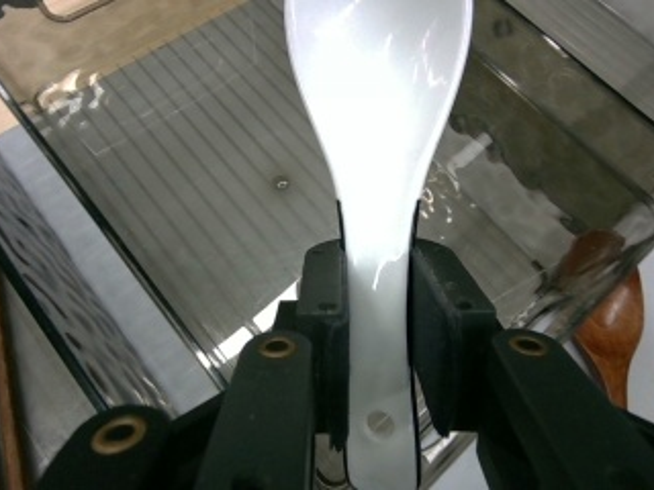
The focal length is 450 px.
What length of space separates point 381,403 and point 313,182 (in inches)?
6.11

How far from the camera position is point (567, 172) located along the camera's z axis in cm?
17.2

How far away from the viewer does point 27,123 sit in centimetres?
23.0

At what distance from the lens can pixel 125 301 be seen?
0.206 m

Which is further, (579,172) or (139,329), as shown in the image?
(139,329)

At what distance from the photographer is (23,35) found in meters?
0.218

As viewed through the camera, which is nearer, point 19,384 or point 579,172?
point 579,172

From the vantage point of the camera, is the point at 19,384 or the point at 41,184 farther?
the point at 41,184

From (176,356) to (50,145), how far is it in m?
0.130

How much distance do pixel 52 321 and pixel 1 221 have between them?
5.0 cm

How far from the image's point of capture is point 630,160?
0.179 meters

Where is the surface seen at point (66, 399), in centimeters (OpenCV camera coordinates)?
(-11.1, 6.6, 19.0)

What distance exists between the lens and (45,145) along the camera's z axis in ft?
0.756

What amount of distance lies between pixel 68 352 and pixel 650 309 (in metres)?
0.257

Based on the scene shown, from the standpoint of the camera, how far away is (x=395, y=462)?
95 mm

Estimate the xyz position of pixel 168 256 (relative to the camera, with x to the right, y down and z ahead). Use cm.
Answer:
(-7.6, 0.5, 21.4)

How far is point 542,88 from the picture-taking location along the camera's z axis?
18.8 centimetres
